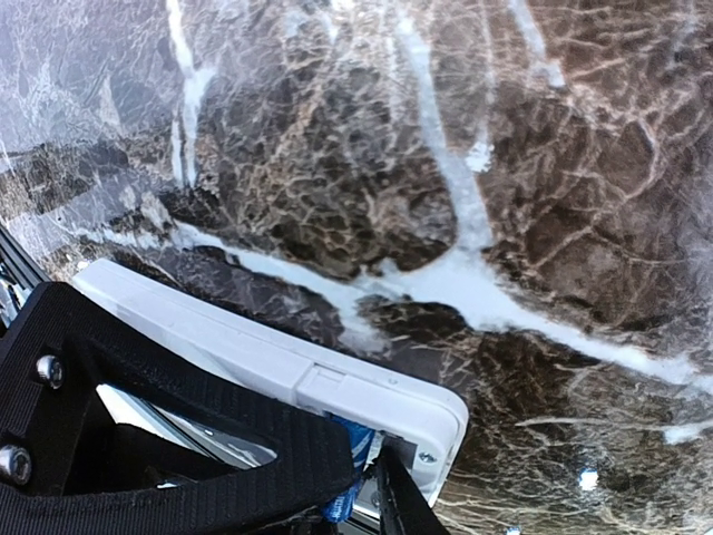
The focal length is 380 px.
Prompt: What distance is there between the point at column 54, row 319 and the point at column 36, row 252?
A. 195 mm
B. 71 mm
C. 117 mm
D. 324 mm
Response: A

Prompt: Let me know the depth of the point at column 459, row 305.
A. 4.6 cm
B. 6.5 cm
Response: B

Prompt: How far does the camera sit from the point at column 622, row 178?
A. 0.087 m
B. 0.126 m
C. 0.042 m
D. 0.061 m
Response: C

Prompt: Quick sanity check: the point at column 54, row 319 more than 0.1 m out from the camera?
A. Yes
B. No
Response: B

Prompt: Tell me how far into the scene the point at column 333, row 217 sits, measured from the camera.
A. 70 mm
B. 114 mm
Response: A

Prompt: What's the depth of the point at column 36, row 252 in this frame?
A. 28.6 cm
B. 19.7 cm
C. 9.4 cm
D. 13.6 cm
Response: B

